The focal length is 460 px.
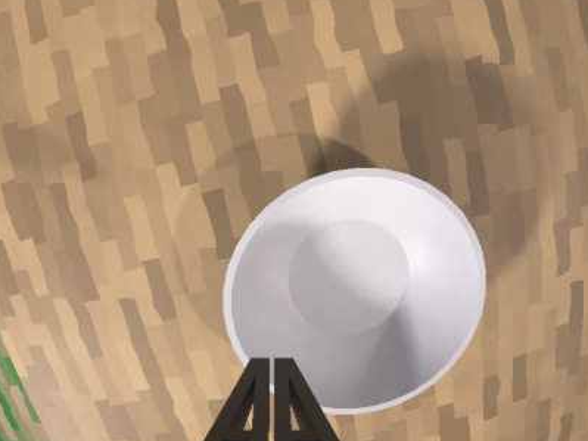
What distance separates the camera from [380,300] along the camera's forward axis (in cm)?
19.8

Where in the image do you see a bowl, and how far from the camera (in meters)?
[357,286], 0.196 meters

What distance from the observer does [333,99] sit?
0.595 feet

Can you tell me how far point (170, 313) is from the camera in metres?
0.201

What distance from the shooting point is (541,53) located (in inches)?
7.03

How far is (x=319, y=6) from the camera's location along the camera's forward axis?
172mm

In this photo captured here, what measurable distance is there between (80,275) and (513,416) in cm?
23.9

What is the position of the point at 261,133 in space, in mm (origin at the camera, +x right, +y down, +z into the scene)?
(-13, -35, 184)

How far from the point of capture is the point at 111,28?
0.560 ft

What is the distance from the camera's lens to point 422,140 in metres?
0.186

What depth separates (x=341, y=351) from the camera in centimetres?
19.8

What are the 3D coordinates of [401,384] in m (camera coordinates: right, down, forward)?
(0.046, 0.069, 0.184)
